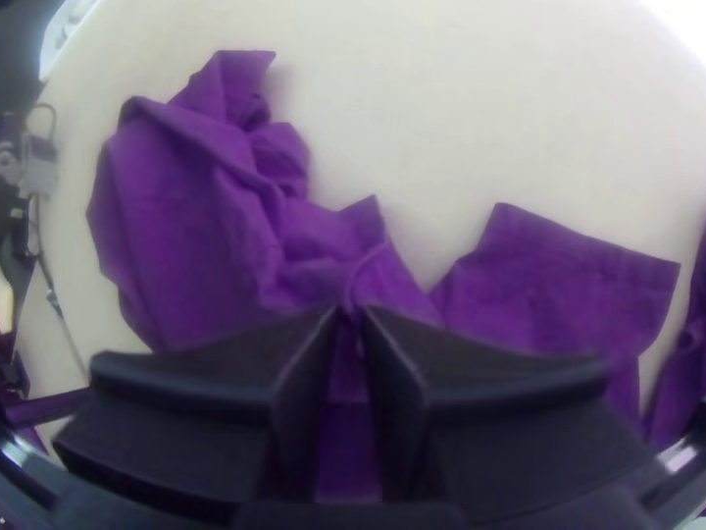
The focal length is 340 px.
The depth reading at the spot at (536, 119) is 20cm.
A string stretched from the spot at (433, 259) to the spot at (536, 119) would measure 13cm.
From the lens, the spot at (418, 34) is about 22cm away.
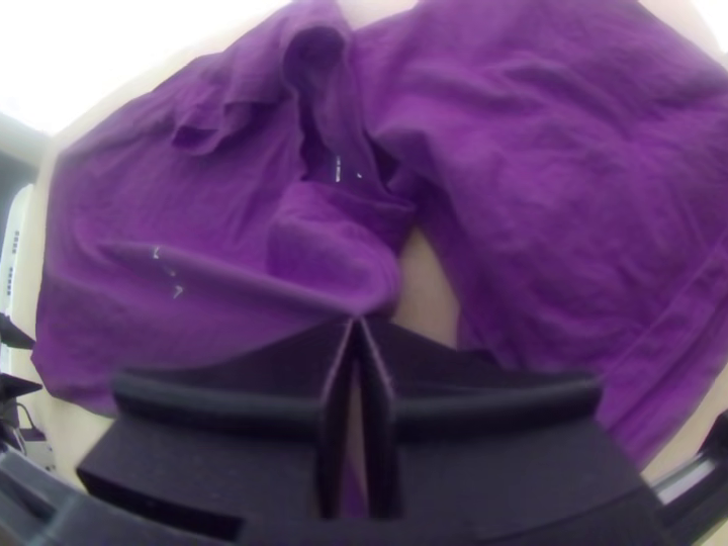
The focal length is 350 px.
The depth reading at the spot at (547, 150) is 14cm.
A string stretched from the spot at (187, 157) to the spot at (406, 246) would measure 23cm.
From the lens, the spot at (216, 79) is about 27cm away.
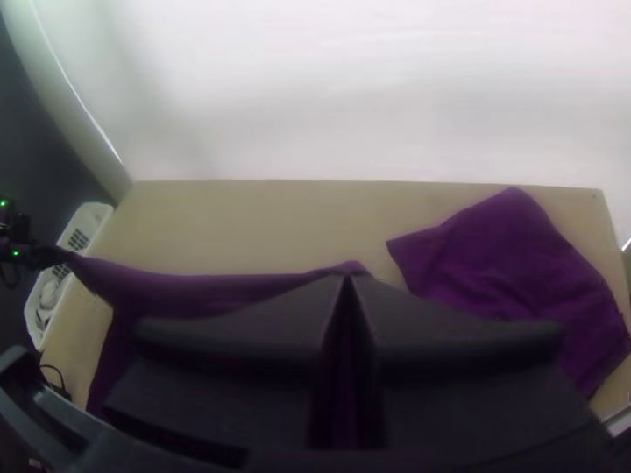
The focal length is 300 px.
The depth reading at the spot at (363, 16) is 38cm.
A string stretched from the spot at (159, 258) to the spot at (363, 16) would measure 61cm.
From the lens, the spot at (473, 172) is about 58cm away.
